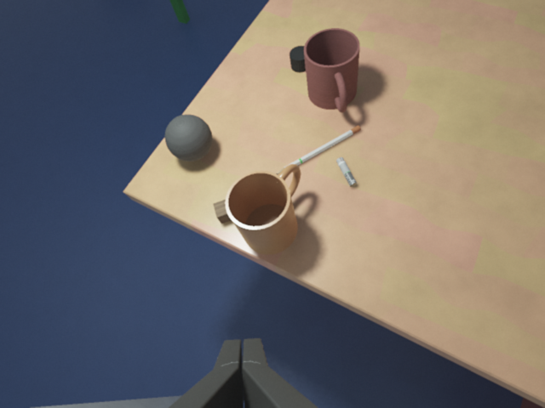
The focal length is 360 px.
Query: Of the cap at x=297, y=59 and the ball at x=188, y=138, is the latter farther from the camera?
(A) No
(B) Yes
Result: A
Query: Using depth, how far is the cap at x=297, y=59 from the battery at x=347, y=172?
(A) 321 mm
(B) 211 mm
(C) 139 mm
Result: B
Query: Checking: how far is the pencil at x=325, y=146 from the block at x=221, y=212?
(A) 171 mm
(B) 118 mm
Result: A
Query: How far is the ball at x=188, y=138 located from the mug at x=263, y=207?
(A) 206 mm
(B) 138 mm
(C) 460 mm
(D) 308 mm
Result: B
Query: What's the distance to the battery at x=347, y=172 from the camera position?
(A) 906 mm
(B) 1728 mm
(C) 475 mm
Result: C
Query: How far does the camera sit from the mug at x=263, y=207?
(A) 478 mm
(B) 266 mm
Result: A
